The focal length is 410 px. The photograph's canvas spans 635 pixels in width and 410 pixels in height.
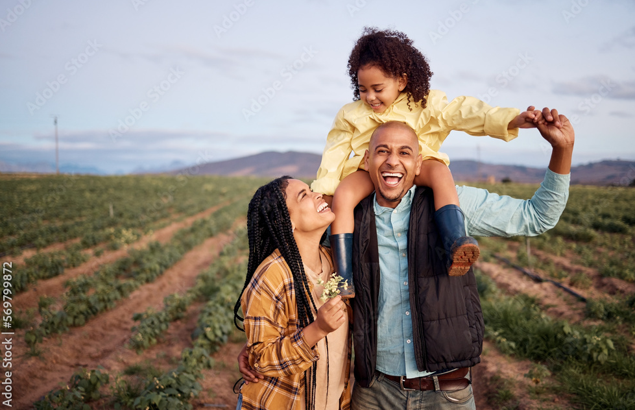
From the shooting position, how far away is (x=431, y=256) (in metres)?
2.14

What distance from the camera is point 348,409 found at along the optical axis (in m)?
2.35

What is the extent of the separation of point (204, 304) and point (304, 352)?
6.41m

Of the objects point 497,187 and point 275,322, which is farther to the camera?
point 497,187

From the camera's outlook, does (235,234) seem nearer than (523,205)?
No

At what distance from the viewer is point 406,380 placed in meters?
2.12

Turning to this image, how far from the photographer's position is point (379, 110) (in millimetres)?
2726

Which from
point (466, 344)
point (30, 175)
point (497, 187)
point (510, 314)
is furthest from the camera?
point (30, 175)

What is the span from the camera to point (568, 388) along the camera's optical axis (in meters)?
4.22

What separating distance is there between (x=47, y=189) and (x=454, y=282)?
36.0 metres

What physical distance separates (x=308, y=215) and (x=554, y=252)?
10616 mm

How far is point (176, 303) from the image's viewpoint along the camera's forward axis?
7.15 m

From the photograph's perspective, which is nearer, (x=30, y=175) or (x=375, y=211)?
(x=375, y=211)

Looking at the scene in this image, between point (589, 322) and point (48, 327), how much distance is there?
26.9 ft

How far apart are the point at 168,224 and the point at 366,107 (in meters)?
15.1

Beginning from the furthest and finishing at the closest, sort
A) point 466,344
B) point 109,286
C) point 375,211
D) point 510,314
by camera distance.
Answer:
point 109,286 > point 510,314 > point 375,211 > point 466,344

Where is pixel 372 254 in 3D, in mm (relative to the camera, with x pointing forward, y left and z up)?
(2243, -305, -274)

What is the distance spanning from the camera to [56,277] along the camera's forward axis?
29.6 feet

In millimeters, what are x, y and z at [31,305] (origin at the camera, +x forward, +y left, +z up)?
(7640, 5385, -1899)

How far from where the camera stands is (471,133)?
8.09ft

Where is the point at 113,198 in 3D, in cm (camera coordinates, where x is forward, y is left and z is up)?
(2563, 1289, 43)

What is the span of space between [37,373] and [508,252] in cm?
1072

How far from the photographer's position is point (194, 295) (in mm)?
7986
